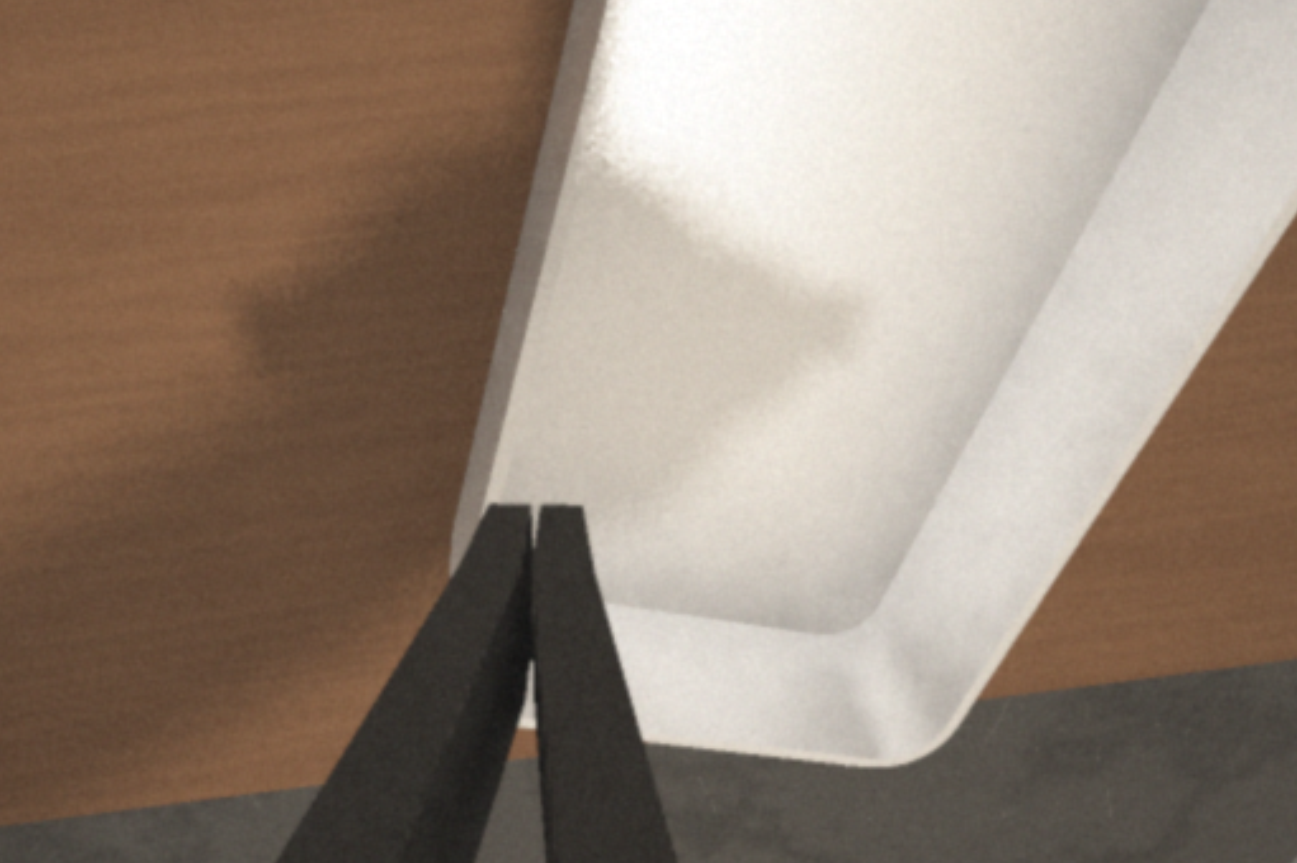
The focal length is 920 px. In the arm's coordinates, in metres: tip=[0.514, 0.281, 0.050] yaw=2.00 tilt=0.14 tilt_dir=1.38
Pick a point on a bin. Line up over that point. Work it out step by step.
Bin: pixel (899, 252)
Going straight down, the gripper lands at: (513, 242)
Offset right in the picture: about 0.112 m
Offset up in the picture: about -0.005 m
Picture right, in the arm's axes = (cos(yaw), sin(yaw)) = (cos(2.00), sin(2.00)) = (-0.416, 0.909)
Picture up, in the arm's axes = (-sin(yaw), cos(yaw)) = (-0.909, -0.416)
Move = offset right * picture right + offset up * picture up = 0.112 * (-0.416, 0.909) + (-0.005) * (-0.909, -0.416) = (-0.042, 0.104) m
Target = tip + move = (0.514, 0.281) + (-0.042, 0.104) = (0.472, 0.385) m
Length of the move = sqrt((-0.042)^2 + 0.104^2) = 0.112 m
Lined up before moving (within 0.02 m)? 0.112 >= 0.02, so no
